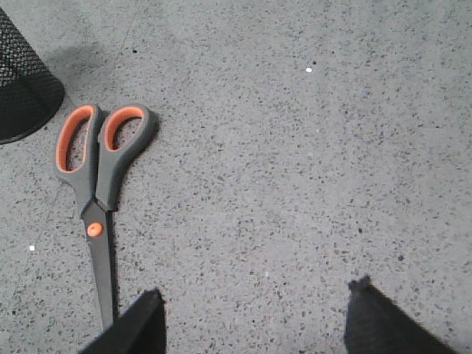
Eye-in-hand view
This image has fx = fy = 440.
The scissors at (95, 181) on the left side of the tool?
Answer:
yep
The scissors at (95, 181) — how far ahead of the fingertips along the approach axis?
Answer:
Roughly 203 millimeters ahead of the tips.
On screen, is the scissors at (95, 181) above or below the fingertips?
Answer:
In the image, the scissors at (95, 181) is above the fingertips.
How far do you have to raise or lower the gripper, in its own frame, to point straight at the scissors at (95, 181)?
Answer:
It's 28 millimeters down in the gripper's frame.
